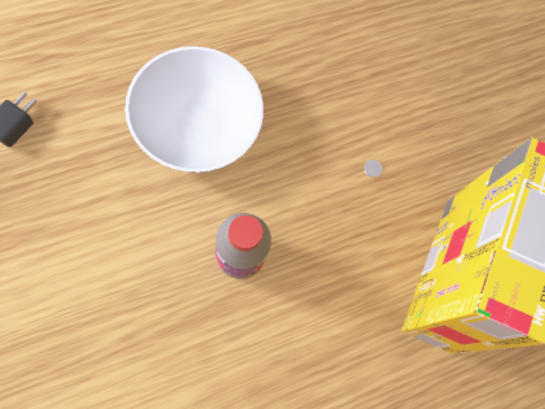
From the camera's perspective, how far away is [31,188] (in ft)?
2.206

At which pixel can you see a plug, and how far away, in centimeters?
(9, 121), 66.2 centimeters

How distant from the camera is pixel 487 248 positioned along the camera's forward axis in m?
0.506

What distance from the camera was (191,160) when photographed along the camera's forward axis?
68.4 cm

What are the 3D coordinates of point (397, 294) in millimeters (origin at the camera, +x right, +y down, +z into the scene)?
(135, 96, 676)

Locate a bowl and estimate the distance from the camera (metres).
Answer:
[193,109], 0.706 metres

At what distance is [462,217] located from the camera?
2.025 feet

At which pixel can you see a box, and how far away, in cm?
(501, 253), 48.5 cm

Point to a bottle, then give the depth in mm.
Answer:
(242, 246), 561 mm

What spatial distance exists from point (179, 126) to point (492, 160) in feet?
1.185

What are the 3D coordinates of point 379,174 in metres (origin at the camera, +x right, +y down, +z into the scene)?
(0.121, -0.034, 0.707)

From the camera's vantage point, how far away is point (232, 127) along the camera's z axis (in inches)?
27.61

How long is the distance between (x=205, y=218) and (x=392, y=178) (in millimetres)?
213

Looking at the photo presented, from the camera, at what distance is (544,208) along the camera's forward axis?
1.634 feet

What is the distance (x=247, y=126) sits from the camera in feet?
2.253

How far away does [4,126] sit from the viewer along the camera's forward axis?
2.164 ft
